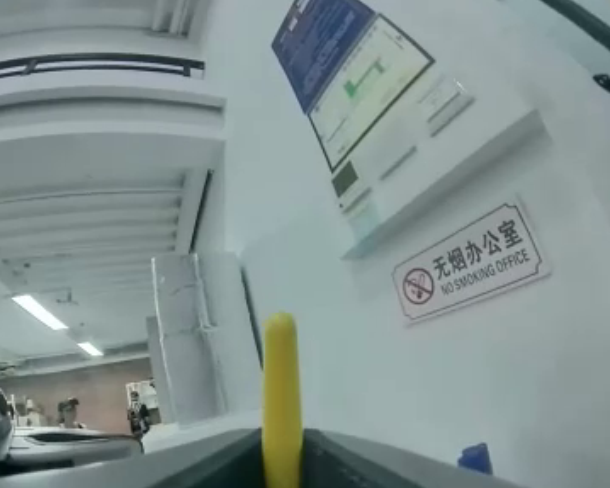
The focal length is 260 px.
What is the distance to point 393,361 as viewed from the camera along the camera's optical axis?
1.496 ft

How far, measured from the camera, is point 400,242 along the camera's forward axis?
1.574 ft

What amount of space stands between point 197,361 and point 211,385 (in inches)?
3.99

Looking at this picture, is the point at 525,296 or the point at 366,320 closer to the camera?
the point at 525,296

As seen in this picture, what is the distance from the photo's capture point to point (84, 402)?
3.686 m

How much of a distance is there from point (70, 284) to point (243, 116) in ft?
9.715

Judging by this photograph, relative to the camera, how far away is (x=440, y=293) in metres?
0.397

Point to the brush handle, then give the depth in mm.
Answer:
(279, 386), 80 mm

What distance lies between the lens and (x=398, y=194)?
42.9cm

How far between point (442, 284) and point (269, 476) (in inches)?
16.04

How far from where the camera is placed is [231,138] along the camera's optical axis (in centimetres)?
135.2

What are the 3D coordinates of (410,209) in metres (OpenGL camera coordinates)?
(0.177, 0.062, -0.430)

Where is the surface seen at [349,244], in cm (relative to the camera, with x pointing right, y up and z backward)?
(9.0, 0.1, -52.9)

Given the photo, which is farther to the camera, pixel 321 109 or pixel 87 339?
pixel 87 339

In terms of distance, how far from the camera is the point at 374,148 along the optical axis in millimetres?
473

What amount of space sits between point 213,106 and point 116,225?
1.390m

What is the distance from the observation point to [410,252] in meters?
0.459

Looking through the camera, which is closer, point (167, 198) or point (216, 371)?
point (216, 371)
